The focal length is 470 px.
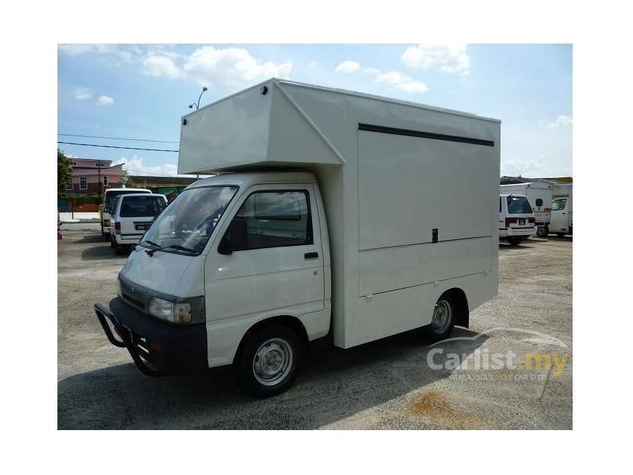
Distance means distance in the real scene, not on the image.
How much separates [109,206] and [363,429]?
18.4 m

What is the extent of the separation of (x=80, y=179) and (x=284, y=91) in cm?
7800

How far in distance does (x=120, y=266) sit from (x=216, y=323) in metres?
9.90

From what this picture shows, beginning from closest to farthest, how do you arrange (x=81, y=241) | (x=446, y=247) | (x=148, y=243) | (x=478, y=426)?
(x=478, y=426) → (x=148, y=243) → (x=446, y=247) → (x=81, y=241)

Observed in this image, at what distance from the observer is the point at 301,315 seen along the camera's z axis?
4660 millimetres

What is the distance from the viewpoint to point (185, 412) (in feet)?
14.2

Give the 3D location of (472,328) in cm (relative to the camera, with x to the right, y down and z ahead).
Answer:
(234, 137, 702)

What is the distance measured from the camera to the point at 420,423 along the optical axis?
162 inches

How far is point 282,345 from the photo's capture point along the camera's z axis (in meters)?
4.68

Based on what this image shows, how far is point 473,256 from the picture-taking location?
6.49 metres

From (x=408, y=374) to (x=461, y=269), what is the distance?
1.81 meters

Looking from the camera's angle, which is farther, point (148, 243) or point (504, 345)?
point (504, 345)

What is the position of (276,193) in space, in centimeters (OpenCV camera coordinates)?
(-40, -44, 465)

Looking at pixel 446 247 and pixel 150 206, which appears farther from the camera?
pixel 150 206

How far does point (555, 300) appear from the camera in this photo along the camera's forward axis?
8.88 meters

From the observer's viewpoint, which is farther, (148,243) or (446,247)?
(446,247)

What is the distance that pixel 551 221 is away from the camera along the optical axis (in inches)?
888

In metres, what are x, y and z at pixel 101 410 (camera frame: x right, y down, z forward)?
(-2.01, 1.62, 4.36)

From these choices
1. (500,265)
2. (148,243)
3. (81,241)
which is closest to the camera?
(148,243)

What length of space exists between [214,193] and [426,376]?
3.04 m

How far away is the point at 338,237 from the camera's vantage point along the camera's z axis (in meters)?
4.91

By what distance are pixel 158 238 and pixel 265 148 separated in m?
1.54

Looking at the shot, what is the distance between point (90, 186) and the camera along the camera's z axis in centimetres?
7394
